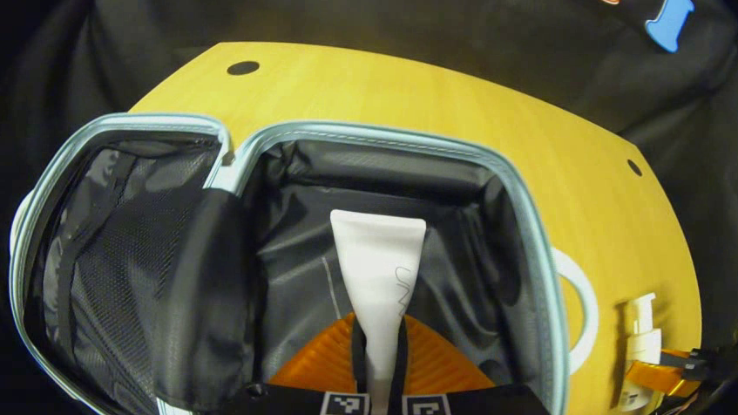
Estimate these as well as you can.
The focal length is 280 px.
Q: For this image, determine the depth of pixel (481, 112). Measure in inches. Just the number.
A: 15.7
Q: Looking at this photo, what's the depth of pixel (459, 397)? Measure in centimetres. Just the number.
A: 6.1
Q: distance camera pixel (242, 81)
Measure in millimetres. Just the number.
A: 365
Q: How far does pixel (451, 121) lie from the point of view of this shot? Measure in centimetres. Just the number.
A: 36.5
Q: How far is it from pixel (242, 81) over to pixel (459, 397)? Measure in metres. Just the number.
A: 0.476
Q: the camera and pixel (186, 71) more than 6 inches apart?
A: Yes
